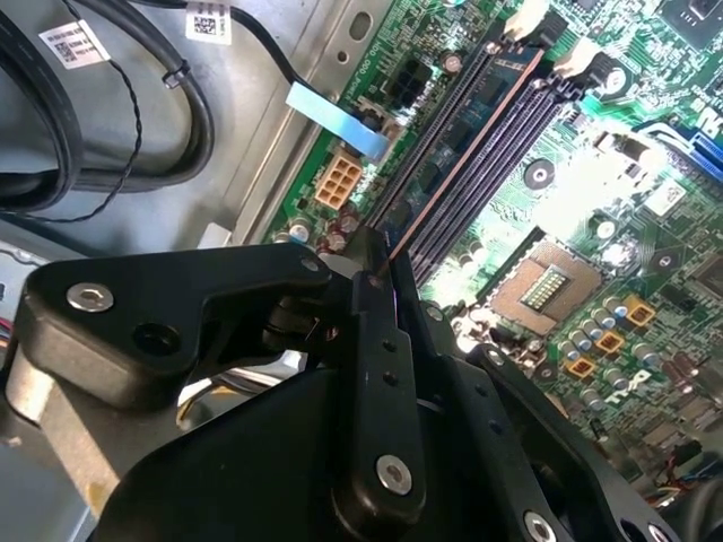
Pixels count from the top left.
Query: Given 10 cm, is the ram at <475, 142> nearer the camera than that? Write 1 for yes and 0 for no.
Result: 0
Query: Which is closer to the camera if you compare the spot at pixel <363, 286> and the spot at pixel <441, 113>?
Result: The spot at pixel <363, 286> sits closer.
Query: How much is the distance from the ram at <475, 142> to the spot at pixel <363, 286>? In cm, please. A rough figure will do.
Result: They're about 8 cm apart.
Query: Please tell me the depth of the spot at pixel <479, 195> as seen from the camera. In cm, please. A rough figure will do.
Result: It's roughly 17 cm from the lens.
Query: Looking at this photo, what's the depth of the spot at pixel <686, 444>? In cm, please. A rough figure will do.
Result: 23 cm, roughly.
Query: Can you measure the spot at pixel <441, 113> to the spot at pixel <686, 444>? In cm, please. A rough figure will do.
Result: I'd say 22 cm.
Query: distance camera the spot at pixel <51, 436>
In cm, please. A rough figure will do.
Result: The camera is 7 cm from the spot at pixel <51, 436>.
